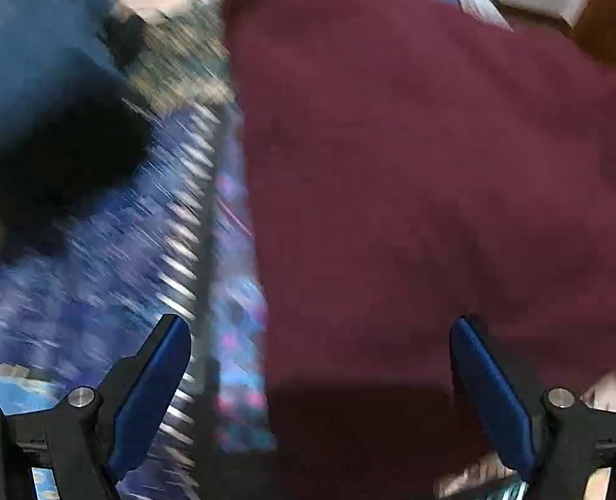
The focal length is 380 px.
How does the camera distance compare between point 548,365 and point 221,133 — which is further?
point 221,133

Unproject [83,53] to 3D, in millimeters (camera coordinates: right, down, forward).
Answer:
(-113, -94, 145)

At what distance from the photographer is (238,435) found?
14.2 centimetres

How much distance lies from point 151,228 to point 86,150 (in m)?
0.071

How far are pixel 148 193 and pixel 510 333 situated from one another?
0.201 metres

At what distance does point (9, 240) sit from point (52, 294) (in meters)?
0.070

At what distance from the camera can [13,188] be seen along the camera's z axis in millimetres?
175

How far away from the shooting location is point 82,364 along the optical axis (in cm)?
17.5

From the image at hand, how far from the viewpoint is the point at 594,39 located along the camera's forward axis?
1.319 metres

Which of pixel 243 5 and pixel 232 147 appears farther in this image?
pixel 232 147

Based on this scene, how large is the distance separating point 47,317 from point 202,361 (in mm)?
131

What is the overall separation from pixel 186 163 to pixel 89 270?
0.287 ft

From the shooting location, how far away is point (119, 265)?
18.6 cm

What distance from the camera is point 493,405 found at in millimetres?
80

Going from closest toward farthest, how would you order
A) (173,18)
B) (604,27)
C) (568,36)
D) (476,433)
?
1. (476,433)
2. (173,18)
3. (604,27)
4. (568,36)

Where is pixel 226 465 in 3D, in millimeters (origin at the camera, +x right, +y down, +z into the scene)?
(-34, 89, 136)

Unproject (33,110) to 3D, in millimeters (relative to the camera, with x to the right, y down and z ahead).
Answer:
(-135, -64, 140)

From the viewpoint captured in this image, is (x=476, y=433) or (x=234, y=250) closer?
(x=476, y=433)

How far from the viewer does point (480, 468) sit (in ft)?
0.433

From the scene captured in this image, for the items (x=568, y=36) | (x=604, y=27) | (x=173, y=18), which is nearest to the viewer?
(x=173, y=18)

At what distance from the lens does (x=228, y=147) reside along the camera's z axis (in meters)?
0.219

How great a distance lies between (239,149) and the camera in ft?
0.713

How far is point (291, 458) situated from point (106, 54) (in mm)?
218
